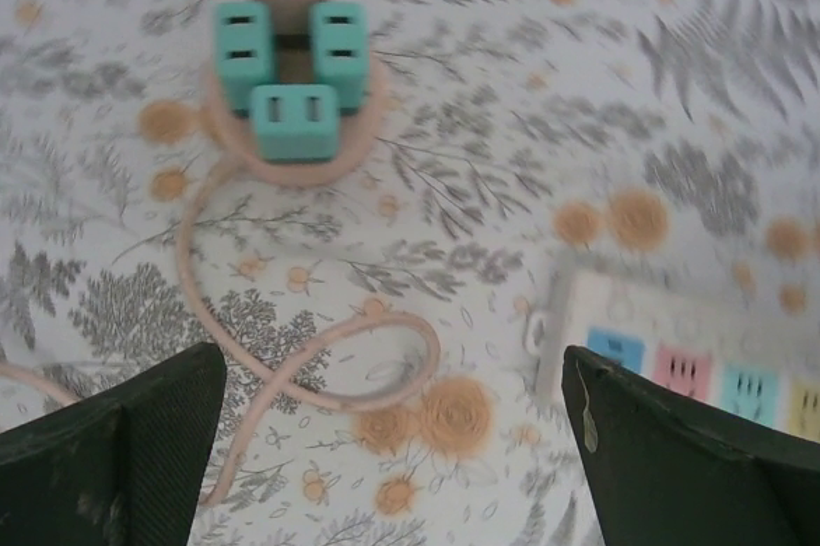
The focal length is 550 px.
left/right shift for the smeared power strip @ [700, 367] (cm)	right 17.6
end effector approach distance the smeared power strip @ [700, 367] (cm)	8.4
